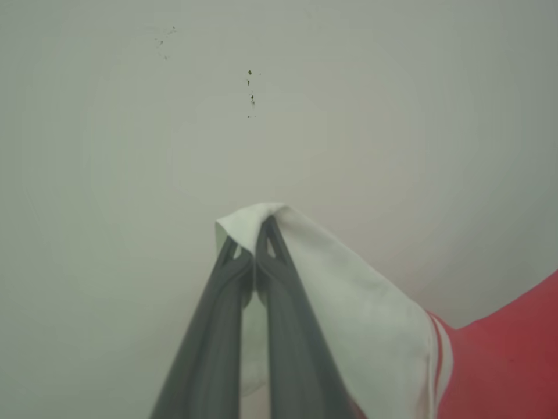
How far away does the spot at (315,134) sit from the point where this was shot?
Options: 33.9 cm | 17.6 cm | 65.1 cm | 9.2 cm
33.9 cm
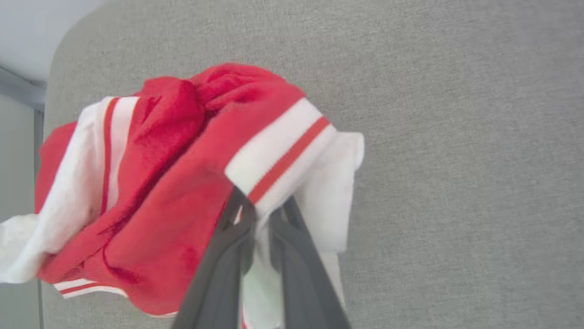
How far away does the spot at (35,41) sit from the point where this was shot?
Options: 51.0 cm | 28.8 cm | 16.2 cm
51.0 cm
